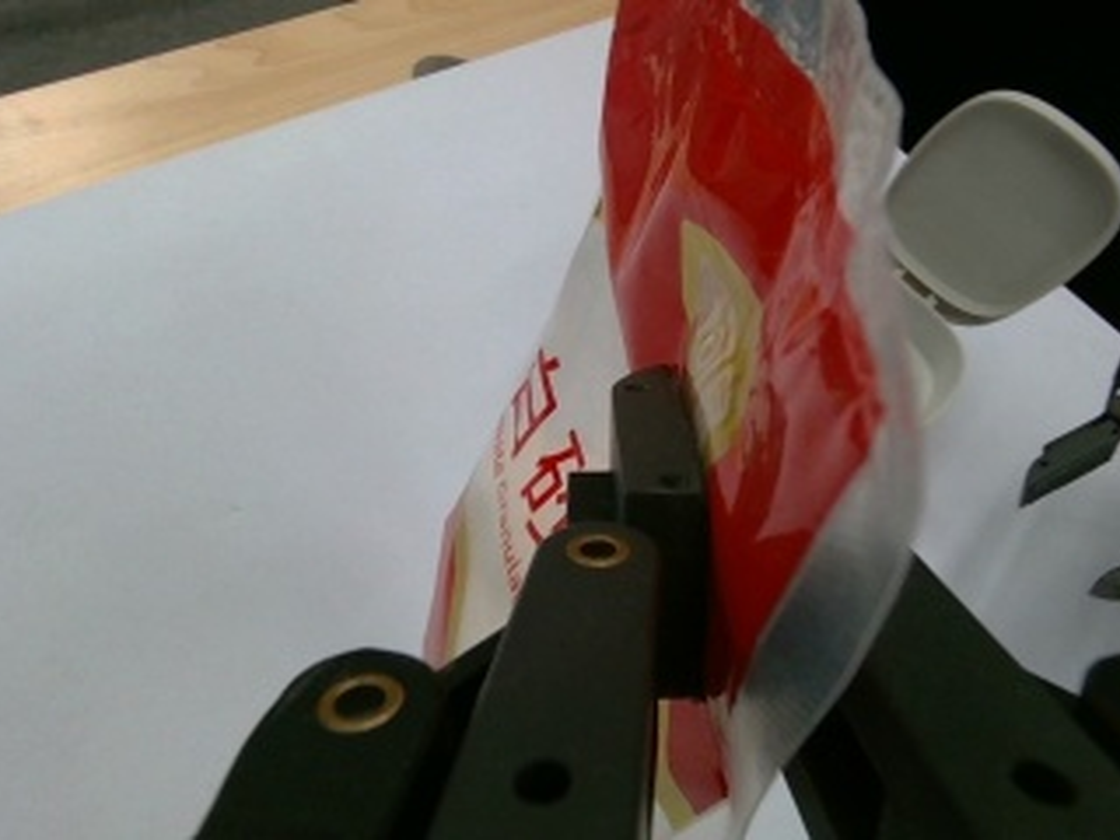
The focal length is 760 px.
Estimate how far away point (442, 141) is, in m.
0.41
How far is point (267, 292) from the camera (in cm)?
32.8
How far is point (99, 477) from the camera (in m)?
0.27
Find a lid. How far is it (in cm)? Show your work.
Pixel: (1006, 201)
Edge pixels: (930, 133), (1071, 274)
Size in pixels = sqrt((1071 - 930)^2 + (274 - 133)^2) = 199 px
Physical size ≈ 7.4 cm
Distance from the camera = focal length * physical size / size in pixels = 760 * 7.4 / 199 = 28.3 cm
